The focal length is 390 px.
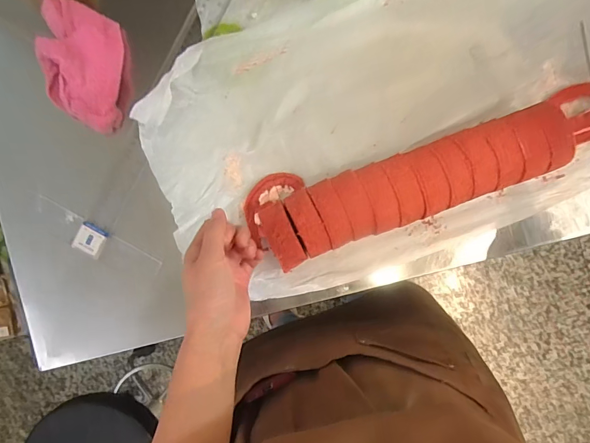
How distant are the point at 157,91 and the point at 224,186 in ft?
0.43

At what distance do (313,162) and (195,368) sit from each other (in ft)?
0.97

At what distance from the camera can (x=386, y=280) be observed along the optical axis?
0.50 meters

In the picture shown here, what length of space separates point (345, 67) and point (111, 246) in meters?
0.38

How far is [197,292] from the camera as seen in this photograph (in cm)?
34.2

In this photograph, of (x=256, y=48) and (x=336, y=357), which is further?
(x=256, y=48)

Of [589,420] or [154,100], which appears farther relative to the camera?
[589,420]

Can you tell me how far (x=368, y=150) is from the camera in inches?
19.81

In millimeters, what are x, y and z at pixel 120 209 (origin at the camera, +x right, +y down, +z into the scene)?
(-233, -16, 524)

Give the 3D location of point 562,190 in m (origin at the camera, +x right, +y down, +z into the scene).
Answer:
(0.326, -0.036, 0.485)

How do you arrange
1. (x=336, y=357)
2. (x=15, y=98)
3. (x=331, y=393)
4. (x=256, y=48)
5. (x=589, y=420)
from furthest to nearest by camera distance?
1. (x=589, y=420)
2. (x=15, y=98)
3. (x=256, y=48)
4. (x=336, y=357)
5. (x=331, y=393)

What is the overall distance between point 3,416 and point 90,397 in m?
0.87

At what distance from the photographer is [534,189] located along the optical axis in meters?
0.50

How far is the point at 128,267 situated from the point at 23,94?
289 millimetres

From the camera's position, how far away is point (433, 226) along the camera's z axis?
1.647 feet

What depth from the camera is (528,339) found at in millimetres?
1284

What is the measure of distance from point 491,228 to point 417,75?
8.36 inches

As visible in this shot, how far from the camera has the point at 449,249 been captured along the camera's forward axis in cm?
49.6

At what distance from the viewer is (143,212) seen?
1.699 feet

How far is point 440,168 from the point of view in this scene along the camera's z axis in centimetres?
43.6

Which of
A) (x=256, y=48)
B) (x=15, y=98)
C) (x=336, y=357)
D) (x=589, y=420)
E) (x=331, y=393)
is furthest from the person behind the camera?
(x=589, y=420)

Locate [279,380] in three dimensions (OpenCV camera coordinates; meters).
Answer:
(-0.017, 0.177, 0.425)
